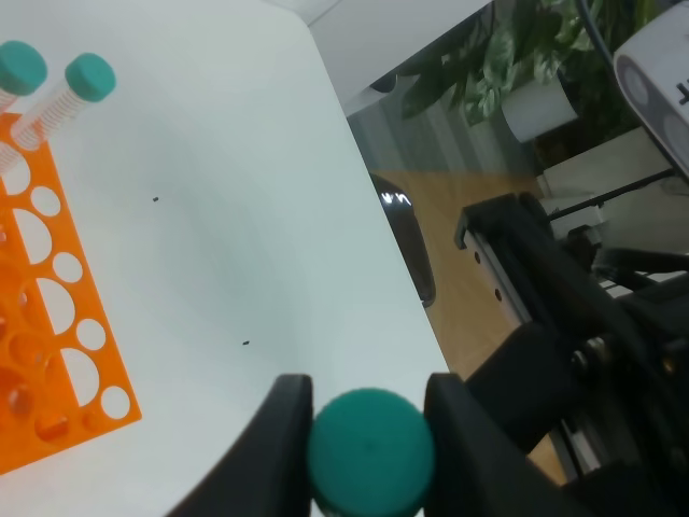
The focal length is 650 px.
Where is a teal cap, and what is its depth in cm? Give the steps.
Location: (371, 451)
Opposite edges: (307, 452), (434, 452)
Apparent size = 434 − 307 = 127 px
Real size ≈ 2.0 cm
Depth = focal length × real size / apparent size = 650 × 2.0 / 127 = 10.2 cm
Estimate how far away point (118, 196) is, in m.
0.459
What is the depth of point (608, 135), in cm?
453.7
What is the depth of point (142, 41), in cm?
53.9
